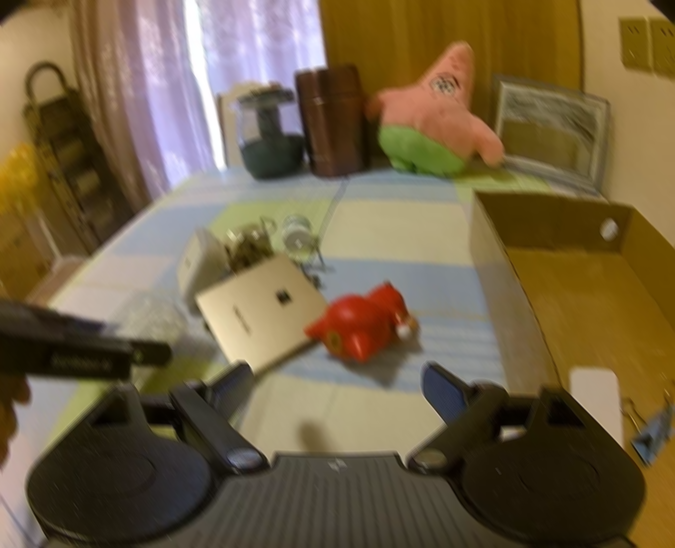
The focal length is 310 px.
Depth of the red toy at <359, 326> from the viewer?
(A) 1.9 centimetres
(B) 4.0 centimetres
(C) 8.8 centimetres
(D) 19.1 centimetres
(D) 19.1 centimetres
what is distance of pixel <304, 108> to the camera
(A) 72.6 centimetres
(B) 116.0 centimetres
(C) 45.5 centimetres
(C) 45.5 centimetres
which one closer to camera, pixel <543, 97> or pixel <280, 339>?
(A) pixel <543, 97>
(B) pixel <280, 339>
(B) pixel <280, 339>
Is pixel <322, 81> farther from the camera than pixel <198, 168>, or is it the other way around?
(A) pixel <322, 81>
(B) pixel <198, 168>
(B) pixel <198, 168>
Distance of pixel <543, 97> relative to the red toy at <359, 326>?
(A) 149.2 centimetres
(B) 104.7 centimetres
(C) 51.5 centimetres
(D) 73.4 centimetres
(C) 51.5 centimetres
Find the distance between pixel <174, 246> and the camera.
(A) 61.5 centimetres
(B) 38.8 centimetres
(B) 38.8 centimetres
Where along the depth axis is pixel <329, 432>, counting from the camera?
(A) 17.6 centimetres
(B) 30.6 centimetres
(A) 17.6 centimetres
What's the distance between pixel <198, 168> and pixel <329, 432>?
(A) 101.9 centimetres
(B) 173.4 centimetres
(B) 173.4 centimetres
